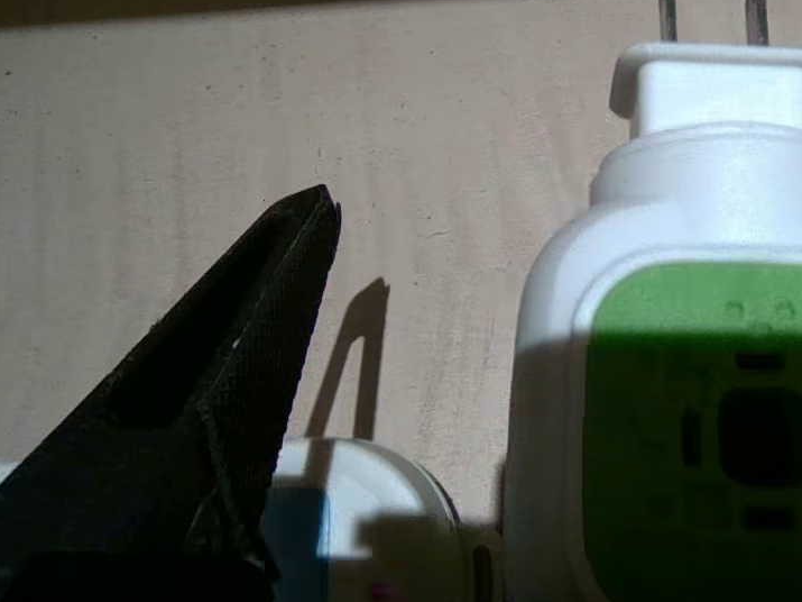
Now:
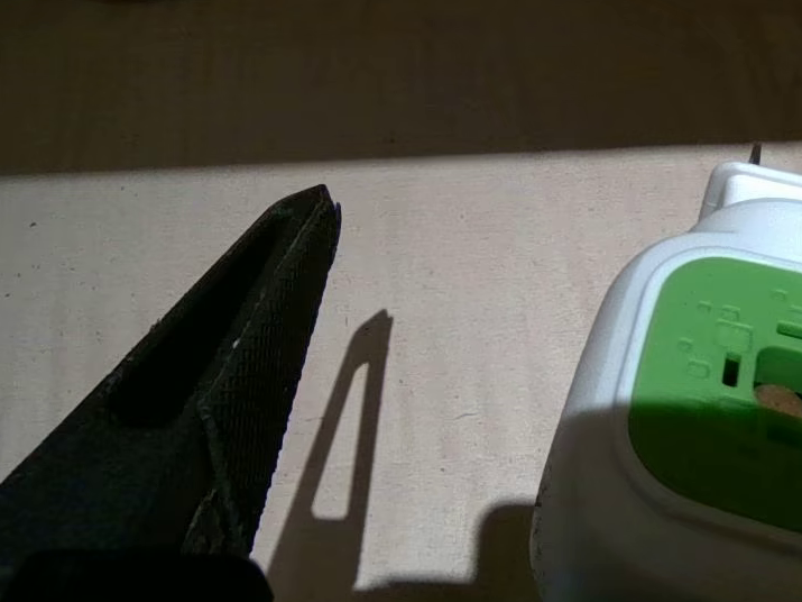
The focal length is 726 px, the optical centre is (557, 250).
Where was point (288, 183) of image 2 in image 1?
[260, 29]
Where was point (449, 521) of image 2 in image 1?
[423, 330]
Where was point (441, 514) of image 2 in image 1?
[415, 324]
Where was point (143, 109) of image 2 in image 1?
out of view
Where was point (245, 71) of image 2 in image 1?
out of view
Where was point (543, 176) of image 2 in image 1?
[512, 13]
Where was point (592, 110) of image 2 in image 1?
out of view
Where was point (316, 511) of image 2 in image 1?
hidden
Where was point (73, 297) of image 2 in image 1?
[51, 138]
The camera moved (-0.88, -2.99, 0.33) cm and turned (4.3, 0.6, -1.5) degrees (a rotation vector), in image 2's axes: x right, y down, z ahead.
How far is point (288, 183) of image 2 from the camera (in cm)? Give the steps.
In image 1: (260, 29)
Lens distortion: small
Corrected for the turn = (260, 29) rotated by (-4.3, -0.6, 1.5) degrees = (262, 79)
Parallax in y = 79 - 183 = -104 px
Pixels from centre = 79 - 250 = -171 px
Depth = (focal length · move down - pixels from centre · move ahead) / parallax = (726 · (-2.99) - (-171) · 0.33) / (-104) = (-2170.74 - (-56.43)) / (-104) = -2114.31 / (-104) = 20.3 cm
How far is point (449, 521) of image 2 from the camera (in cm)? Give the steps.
In image 1: (423, 330)
Lens distortion: small
Corrected for the turn = (423, 330) rotated by (-4.3, -0.6, 1.5) degrees = (411, 382)
Parallax in y = 382 - 521 = -139 px
Pixels from centre = 382 - 250 = 132 px
Depth = (focal length · move down - pixels from centre · move ahead) / parallax = (726 · (-2.99) - 132 · 0.33) / (-139) = (-2170.74 - 43.56) / (-139) = -2214.3 / (-139) = 15.9 cm
